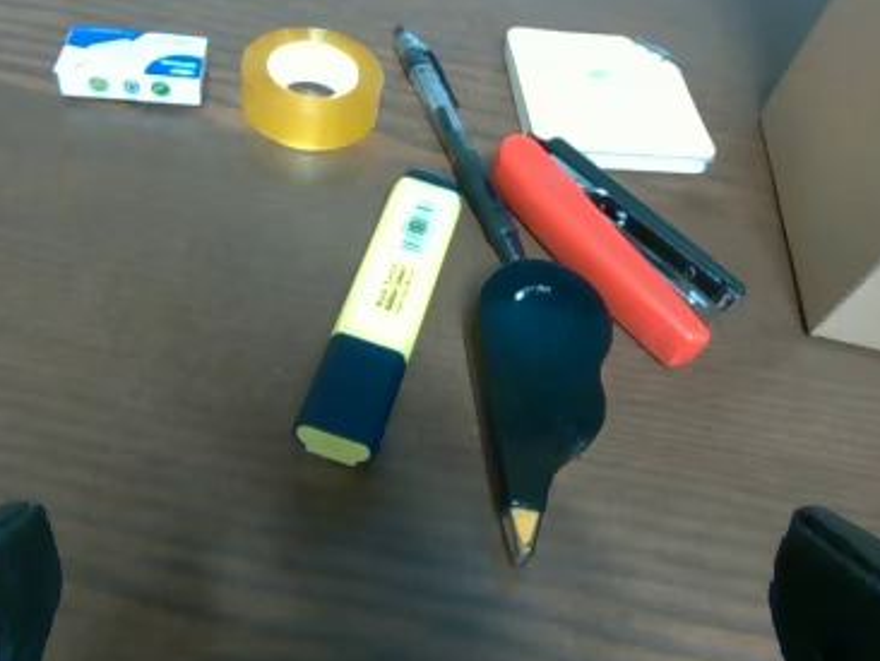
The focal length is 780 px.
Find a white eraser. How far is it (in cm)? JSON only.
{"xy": [119, 63], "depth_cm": 29.3}
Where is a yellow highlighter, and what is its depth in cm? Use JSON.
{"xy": [347, 405], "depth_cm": 21.9}
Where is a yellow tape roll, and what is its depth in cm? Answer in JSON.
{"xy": [311, 70], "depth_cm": 31.1}
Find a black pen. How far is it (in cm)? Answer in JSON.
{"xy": [429, 78], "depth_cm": 32.9}
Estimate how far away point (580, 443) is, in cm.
23.0
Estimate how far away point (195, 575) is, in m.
0.199
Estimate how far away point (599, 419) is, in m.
0.235
